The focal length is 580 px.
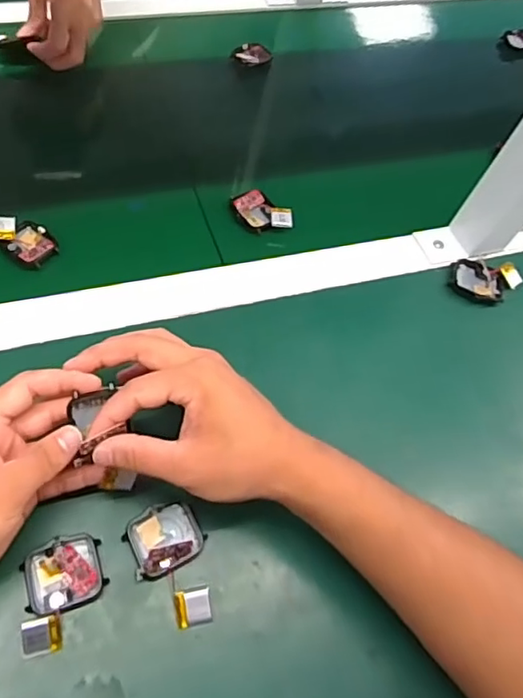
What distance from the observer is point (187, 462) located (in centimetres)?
33.9

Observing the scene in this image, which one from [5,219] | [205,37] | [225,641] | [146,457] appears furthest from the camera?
[205,37]

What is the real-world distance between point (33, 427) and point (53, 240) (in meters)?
0.183

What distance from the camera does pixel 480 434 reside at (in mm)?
483

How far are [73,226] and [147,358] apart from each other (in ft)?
0.619

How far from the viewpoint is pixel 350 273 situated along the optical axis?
20.81 inches

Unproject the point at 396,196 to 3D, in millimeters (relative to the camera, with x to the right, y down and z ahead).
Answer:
(159, -184, 692)

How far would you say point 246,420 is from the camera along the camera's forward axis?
347 mm

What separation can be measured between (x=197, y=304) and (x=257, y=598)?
213 millimetres

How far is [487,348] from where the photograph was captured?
0.513 metres

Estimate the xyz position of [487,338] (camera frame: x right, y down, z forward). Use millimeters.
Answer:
(187, -13, 515)

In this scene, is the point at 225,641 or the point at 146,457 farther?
the point at 225,641

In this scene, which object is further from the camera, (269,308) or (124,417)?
(269,308)

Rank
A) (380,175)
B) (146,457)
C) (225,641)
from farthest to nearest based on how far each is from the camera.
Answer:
(380,175) → (225,641) → (146,457)

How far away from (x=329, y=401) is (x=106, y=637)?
226 mm

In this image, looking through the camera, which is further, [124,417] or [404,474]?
[404,474]

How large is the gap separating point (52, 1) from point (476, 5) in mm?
577

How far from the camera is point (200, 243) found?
510 millimetres

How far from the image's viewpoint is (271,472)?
34.6 cm

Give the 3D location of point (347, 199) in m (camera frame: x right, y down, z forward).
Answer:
(0.108, -0.192, 0.729)

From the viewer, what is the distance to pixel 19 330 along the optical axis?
0.449m

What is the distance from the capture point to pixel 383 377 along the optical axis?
493 millimetres

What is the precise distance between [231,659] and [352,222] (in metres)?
0.508
